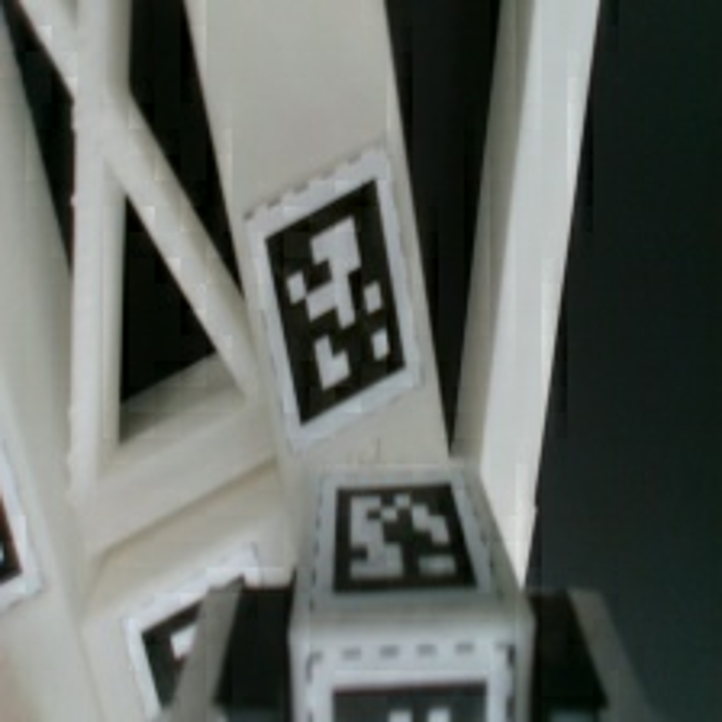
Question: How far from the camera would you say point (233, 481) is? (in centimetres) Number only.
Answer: 11.1

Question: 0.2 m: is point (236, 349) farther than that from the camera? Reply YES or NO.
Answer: NO

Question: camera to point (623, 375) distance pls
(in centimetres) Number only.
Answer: 19.9

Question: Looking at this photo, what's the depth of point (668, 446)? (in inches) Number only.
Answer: 8.2

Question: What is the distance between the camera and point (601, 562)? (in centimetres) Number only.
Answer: 21.2

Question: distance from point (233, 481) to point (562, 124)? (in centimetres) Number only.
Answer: 11.3

